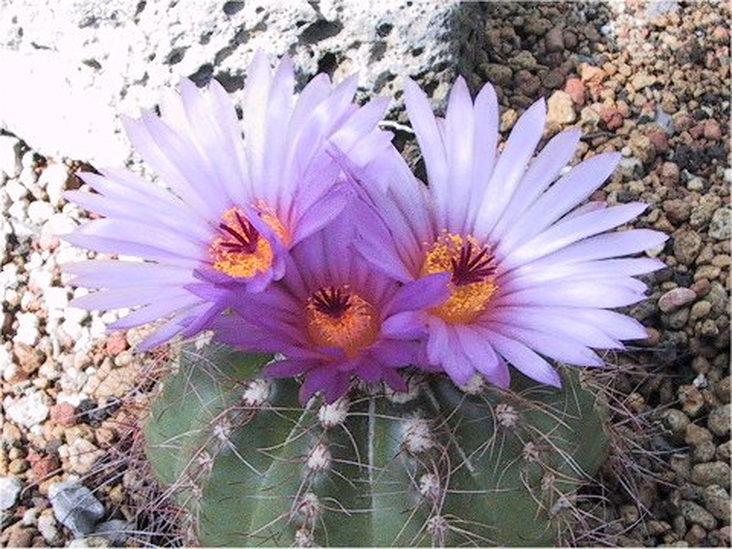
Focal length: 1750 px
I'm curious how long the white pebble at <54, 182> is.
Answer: 13 mm
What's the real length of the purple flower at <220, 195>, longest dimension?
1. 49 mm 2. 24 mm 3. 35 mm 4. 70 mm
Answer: 4.
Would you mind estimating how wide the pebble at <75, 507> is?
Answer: 11 mm
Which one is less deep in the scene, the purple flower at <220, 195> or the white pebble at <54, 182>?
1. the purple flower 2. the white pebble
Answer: 1.
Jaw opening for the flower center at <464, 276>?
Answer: 17 mm
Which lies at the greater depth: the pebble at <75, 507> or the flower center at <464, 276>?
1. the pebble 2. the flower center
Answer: 1.
